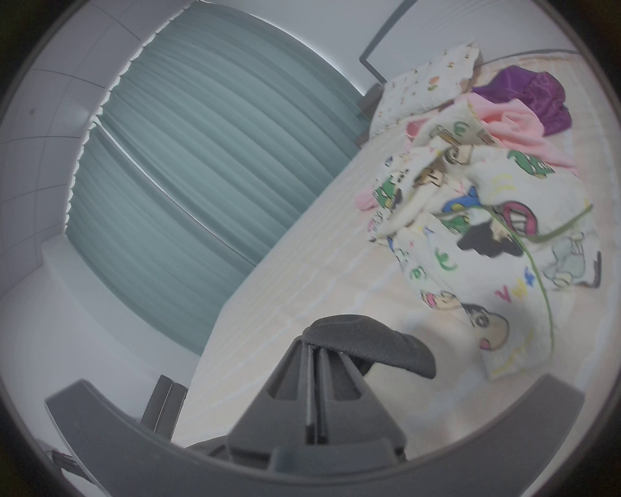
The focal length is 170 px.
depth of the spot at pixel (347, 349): 7 centimeters
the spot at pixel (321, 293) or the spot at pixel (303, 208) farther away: The spot at pixel (303, 208)
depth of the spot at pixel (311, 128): 114 centimeters
